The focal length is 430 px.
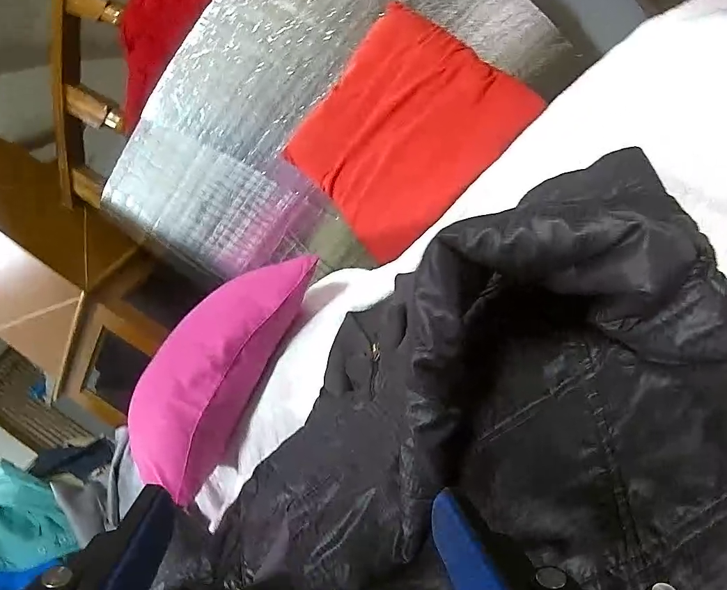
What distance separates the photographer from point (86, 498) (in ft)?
2.218

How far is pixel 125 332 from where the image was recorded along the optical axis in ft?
2.890

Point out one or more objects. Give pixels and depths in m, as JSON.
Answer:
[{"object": "jacket", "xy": [605, 372], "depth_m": 0.174}, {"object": "folded red cloth", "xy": [410, 129], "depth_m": 0.690}, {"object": "silver foil mat", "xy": [264, 94], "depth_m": 0.819}, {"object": "pink pillow", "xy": [215, 372], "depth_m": 0.500}]

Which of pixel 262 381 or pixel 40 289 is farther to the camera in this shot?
pixel 40 289

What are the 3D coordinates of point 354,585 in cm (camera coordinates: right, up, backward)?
(0.0, -17.2, -21.5)

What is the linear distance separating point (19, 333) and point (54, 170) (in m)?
0.537

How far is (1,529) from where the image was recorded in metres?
0.571

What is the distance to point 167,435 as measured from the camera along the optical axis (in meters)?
0.479

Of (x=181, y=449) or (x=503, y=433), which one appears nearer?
(x=503, y=433)

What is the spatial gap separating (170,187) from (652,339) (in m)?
1.000

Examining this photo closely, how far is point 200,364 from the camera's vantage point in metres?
0.505

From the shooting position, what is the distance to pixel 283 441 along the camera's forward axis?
493 mm

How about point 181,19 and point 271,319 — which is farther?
point 181,19

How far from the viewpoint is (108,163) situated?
1045mm

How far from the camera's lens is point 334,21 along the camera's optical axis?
28.87 inches

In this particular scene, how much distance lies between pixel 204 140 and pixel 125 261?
1.234 ft

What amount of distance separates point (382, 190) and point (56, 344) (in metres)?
0.907

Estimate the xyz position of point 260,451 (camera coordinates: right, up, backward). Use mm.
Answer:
(-138, -212, -543)
